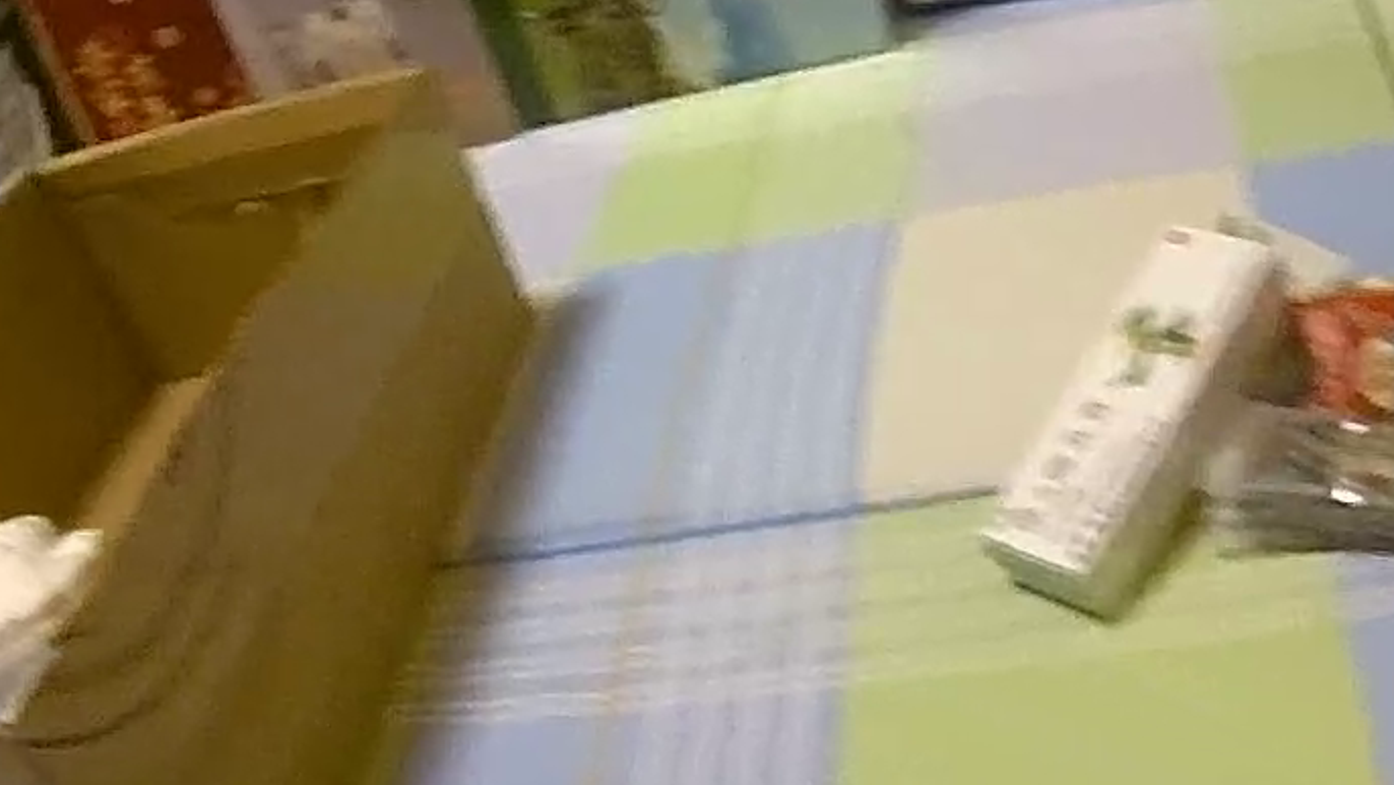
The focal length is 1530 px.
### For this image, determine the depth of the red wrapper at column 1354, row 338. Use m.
0.456

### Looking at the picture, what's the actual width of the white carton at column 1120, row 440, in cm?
4.5

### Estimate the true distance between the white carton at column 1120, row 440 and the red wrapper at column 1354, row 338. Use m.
0.089

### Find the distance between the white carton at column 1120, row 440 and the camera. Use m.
0.440

